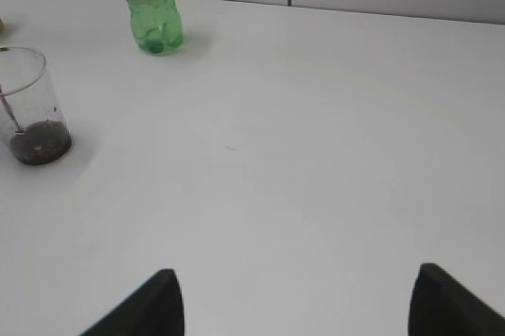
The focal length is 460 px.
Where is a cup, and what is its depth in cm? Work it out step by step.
Position in the image: (30, 106)
Endpoints: (36, 50), (36, 165)
Size in the image = 165 - 50 = 115 px
Physical size: about 10.3 cm
Distance = focal length * physical size / size in the image = 460 * 10.3 / 115 = 41.2 cm
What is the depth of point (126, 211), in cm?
40.9
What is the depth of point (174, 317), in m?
0.111
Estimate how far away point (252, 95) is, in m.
0.518
